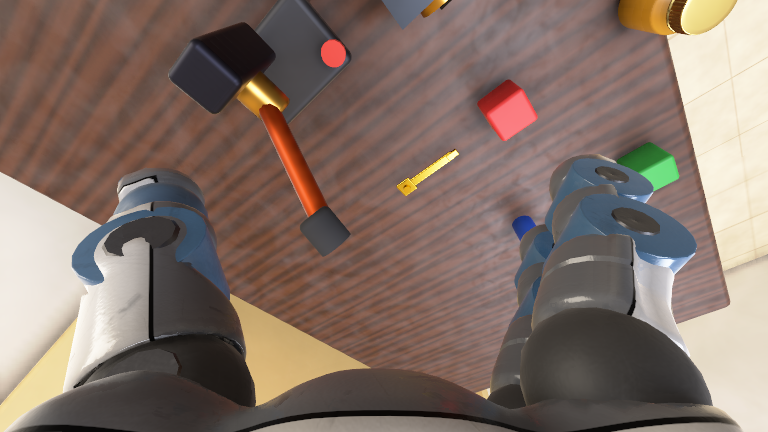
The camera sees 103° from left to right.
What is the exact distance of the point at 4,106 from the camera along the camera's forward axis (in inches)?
16.10

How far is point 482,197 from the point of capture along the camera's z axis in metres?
0.516

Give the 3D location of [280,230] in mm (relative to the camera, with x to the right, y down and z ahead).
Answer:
(-186, 26, 552)

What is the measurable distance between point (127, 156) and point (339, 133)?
1.049ft

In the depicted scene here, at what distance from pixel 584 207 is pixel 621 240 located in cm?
1.2

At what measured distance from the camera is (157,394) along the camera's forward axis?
4.0 cm

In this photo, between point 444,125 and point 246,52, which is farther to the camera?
point 444,125

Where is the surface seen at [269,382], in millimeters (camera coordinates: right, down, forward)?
(-284, 413, 760)

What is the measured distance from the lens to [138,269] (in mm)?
63

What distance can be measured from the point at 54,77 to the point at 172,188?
49.0 centimetres

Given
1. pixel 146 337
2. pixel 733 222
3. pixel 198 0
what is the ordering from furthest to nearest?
1. pixel 733 222
2. pixel 198 0
3. pixel 146 337

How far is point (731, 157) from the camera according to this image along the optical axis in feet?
4.474

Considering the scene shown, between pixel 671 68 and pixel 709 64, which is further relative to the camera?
pixel 709 64

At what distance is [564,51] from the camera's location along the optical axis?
1.254 ft

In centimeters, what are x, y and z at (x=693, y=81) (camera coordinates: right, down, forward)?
(117.1, -50.9, 116.0)

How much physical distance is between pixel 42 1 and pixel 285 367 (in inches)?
31.77

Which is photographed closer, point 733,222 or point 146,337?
point 146,337

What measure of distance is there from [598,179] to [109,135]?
22.85 inches

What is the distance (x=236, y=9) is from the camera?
34.9cm

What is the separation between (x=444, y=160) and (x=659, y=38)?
294mm

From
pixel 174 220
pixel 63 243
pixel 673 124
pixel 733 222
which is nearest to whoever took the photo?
pixel 174 220

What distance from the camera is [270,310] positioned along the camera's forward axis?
697 millimetres

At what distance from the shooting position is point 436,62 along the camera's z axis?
1.270 ft
